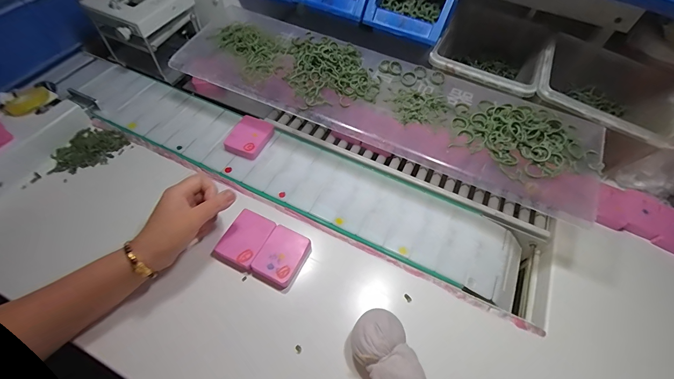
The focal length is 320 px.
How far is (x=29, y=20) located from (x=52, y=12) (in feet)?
0.125

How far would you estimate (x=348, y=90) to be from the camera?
0.449m

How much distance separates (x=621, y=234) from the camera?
1.582 ft

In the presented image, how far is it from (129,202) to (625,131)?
74.6 cm

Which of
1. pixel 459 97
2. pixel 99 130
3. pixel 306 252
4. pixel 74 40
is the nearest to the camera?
pixel 306 252

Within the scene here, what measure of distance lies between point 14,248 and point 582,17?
960 millimetres

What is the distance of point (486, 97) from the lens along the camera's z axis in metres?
0.471

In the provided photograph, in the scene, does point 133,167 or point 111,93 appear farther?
point 111,93

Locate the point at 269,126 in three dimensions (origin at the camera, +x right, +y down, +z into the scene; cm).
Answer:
(-11.3, -10.5, 53.7)

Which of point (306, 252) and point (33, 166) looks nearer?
point (306, 252)

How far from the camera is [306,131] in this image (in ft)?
1.854

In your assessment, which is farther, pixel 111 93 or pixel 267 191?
pixel 111 93

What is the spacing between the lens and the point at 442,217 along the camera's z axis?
0.467 meters

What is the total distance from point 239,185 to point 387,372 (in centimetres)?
31.9

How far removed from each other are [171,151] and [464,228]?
1.535ft

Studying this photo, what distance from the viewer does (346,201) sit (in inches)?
18.45

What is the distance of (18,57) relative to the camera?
55.0cm

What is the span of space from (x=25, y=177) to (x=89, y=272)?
25.6 cm

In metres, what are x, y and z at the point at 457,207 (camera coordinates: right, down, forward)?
(0.180, 0.027, 0.481)

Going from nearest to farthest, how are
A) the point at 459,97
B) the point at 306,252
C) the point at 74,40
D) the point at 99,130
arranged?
the point at 306,252
the point at 459,97
the point at 99,130
the point at 74,40

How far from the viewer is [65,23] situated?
0.592m

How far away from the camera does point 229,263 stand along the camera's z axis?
0.412m

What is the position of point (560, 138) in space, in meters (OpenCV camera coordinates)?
(0.289, -0.066, 0.414)
